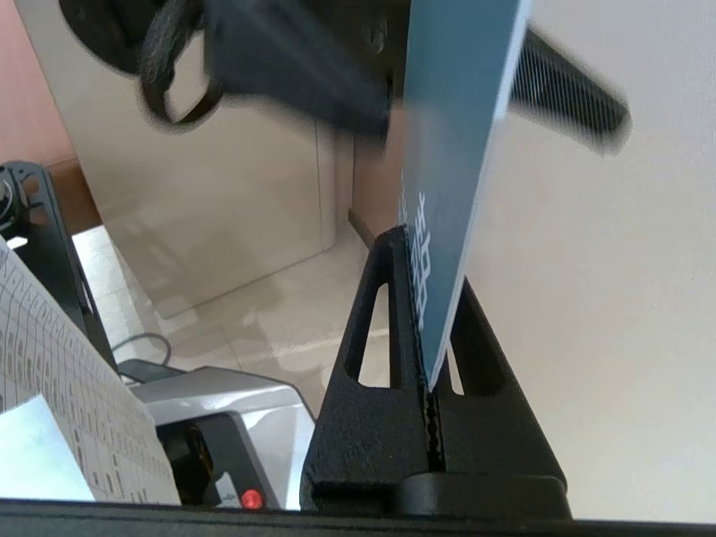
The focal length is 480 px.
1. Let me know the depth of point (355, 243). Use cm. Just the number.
114.4
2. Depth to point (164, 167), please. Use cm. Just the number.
76.5
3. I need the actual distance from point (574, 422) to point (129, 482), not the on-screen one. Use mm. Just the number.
500
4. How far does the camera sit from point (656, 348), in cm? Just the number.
42.0
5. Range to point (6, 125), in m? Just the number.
0.703
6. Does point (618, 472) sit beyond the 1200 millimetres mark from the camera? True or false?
false
